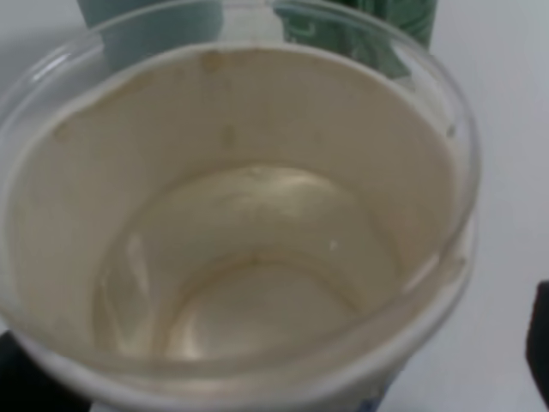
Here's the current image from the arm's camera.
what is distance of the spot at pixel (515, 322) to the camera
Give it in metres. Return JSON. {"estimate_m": 0.152}
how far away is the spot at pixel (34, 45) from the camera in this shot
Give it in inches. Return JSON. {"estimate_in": 10.4}
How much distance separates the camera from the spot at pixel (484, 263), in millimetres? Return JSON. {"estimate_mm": 165}
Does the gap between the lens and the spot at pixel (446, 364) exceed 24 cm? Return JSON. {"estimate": false}
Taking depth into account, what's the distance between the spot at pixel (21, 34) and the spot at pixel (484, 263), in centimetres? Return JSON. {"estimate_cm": 25.0}
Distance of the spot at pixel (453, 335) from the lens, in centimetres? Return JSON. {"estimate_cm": 15.0}
